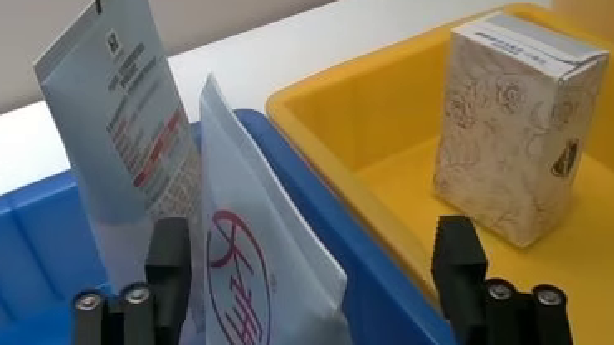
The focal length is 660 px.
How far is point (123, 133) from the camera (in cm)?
17.5
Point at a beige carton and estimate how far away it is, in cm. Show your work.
Location: (520, 78)
Edge pixels: (443, 111), (582, 148)
Apparent size = sqrt((582 - 443)**2 + (148 - 111)**2) = 144 px
Physical size ~ 6.3 cm
Distance from the camera = focal length * physical size / apparent size = 660 * 6.3 / 144 = 28.9 cm
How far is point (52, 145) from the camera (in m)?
0.419
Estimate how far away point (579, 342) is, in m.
0.275
